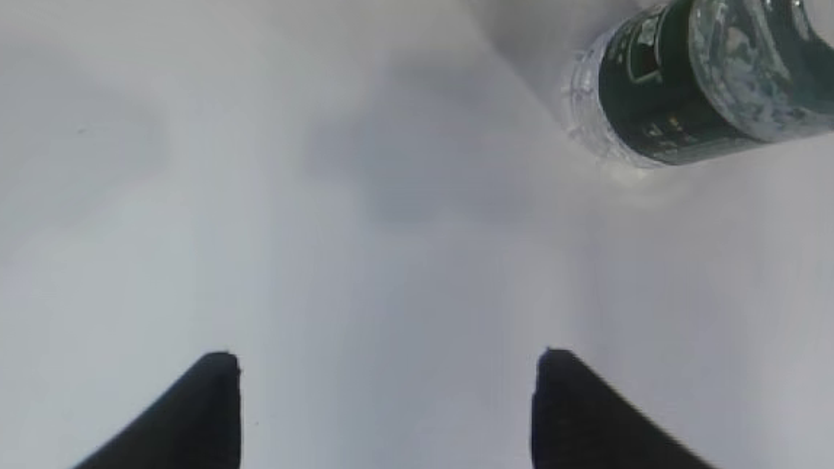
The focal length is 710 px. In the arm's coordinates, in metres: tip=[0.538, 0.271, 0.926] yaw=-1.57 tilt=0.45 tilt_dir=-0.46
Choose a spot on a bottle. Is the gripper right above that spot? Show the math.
Bottle: pixel (721, 70)
Spot straight below the gripper: (301, 316)
Error right in the picture ~ 0.103 m
Error up in the picture ~ 0.073 m
Picture right, in the arm's axes = (cos(yaw), sin(yaw)) = (cos(-1.57), sin(-1.57)) = (0.001, -1.000)
Picture up, in the arm's axes = (-sin(yaw), cos(yaw)) = (1.000, 0.001)
Move = error right * picture right + error up * picture up = 0.103 * (0.001, -1.000) + 0.073 * (1.000, 0.001) = (0.073, -0.103) m
Goal = tip + move = (0.538, 0.271) + (0.073, -0.103) = (0.611, 0.168) m
Length of the move = sqrt(0.073**2 + (-0.103)**2) = 0.126 m
Lined up (within 0.02 m)? 0.126 >= 0.02, so no
